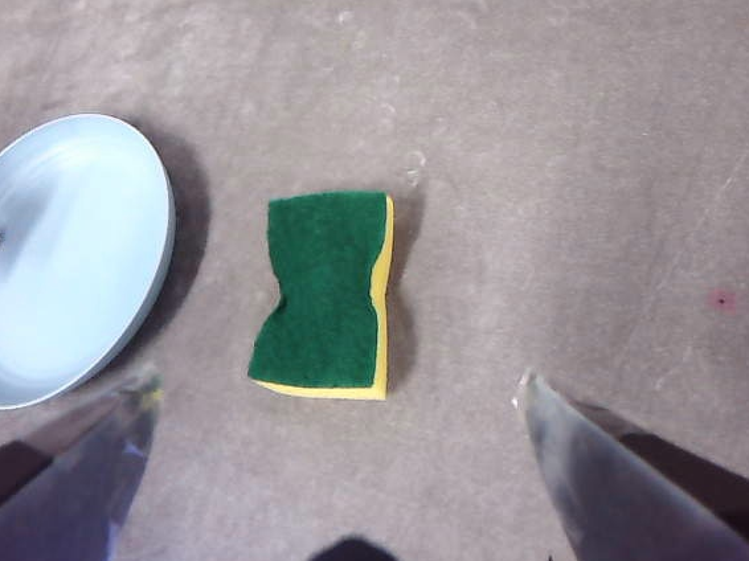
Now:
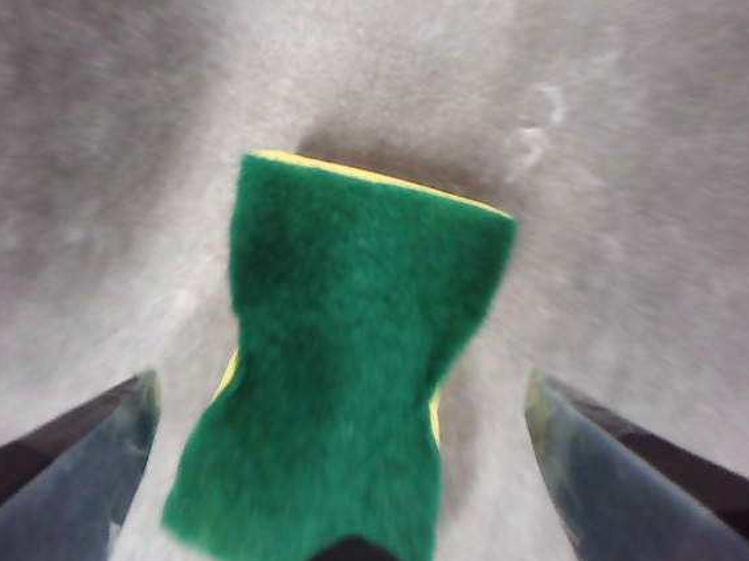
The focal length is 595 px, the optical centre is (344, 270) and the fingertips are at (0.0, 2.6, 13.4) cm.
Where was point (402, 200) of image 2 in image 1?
[332, 196]
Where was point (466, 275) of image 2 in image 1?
[367, 221]
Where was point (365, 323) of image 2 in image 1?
[324, 251]
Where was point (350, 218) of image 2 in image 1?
[311, 209]
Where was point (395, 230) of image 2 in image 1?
[331, 209]
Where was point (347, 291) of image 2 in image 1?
[314, 239]
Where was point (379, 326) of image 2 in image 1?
[332, 252]
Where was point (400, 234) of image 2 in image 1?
[334, 210]
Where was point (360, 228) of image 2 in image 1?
[316, 211]
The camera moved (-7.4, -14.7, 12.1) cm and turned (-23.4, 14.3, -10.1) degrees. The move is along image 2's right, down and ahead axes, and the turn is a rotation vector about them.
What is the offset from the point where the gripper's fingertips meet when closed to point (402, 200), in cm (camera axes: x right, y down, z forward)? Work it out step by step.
In image 1: (332, 196)
Lens distortion: small
Without the rotation = (332, 196) rotated by (23.4, -14.3, 10.1) degrees = (205, -105)
Disparity in y = -105 - 200 = -305 px
Pixels from centre = -105 - 270 = -375 px
Depth = (focal length * move down - pixels from centre * move ahead) / disparity = (595 * (-14.7) - (-375) * 12.1) / (-305) = (-8746.5 - (-4537.5)) / (-305) = -4209 / (-305) = 13.8 cm
Right of the camera = (x - centre x) * depth / focal length = (402 - 344) * 13.8 / 595 = 1.3 cm
Down from the camera = (y - centre y) * depth / focal length = (200 - 270) * 13.8 / 595 = -1.6 cm
From the fingertips = (right, down, depth) - fingertips = (1.3, -1.6, 13.8) - (0.0, 2.6, 13.4) = (1.3, -4.2, 0.4) cm
Between the fingers? no
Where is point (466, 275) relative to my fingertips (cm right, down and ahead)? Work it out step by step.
In image 1: (367, 221)
Lens distortion: small
Without the rotation = (367, 221) rotated by (23.4, -14.3, 10.1) degrees = (242, -61)
Disparity in y = -61 - 275 = -336 px
Pixels from centre = -61 - 270 = -331 px
Depth = (focal length * move down - pixels from centre * move ahead) / disparity = (595 * (-14.7) - (-331) * 12.1) / (-336) = (-8746.5 - (-4005.1)) / (-336) = -4741.4 / (-336) = 14.1 cm
Right of the camera = (x - centre x) * depth / focal length = (466 - 344) * 14.1 / 595 = 2.9 cm
Down from the camera = (y - centre y) * depth / focal length = (275 - 270) * 14.1 / 595 = 0.1 cm
From the fingertips = (right, down, depth) - fingertips = (2.9, 0.1, 14.1) - (0.0, 2.6, 13.4) = (2.9, -2.5, 0.7) cm
Between the fingers? no
